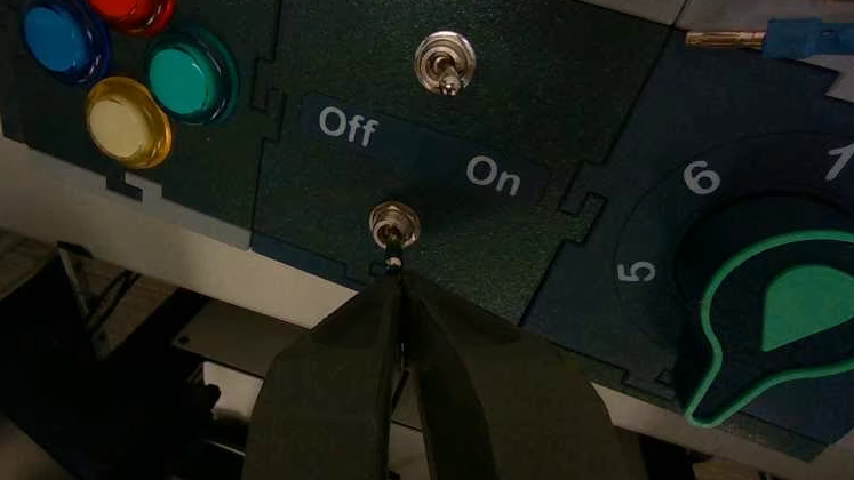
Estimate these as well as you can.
- gripper aperture needed for the top switch, in cm?
= 1.6
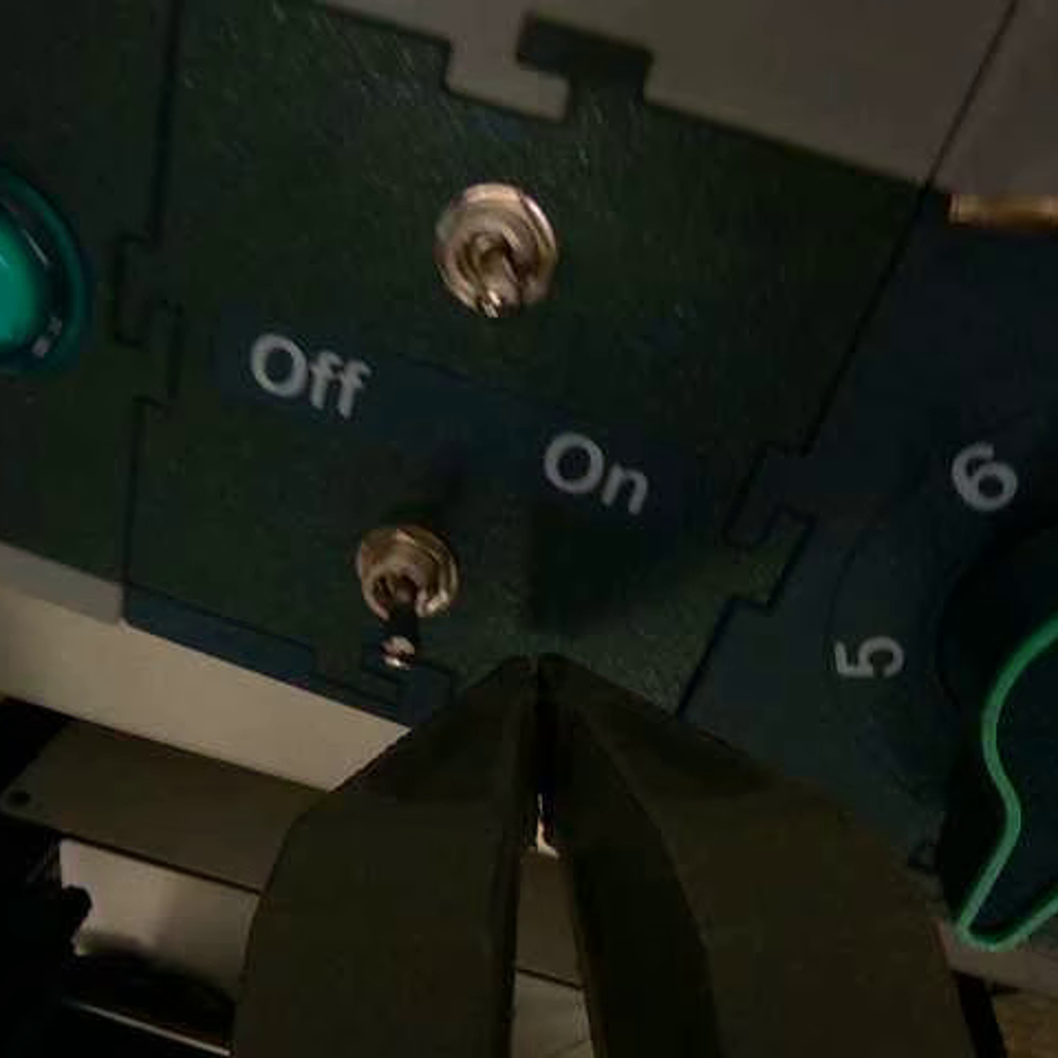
- gripper aperture needed for the like toggle, in cm?
= 1.6
